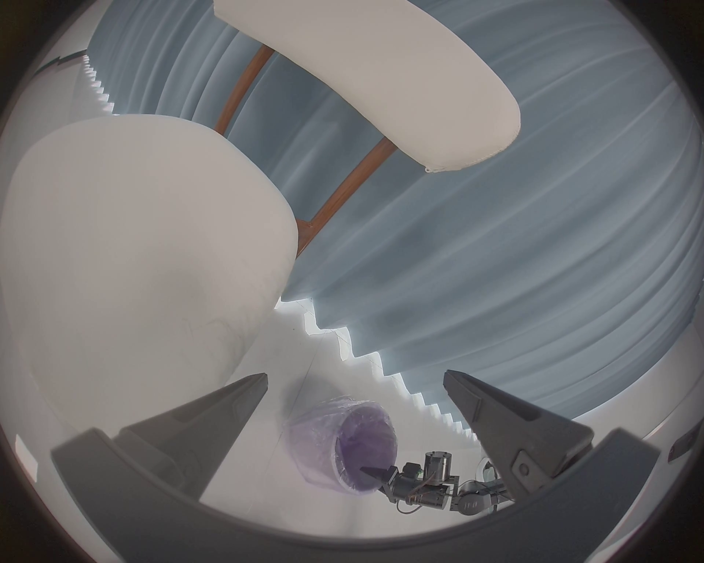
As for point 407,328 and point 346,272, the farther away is point 407,328.
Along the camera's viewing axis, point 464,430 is 109.7 centimetres out.
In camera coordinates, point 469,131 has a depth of 13.2 centimetres.
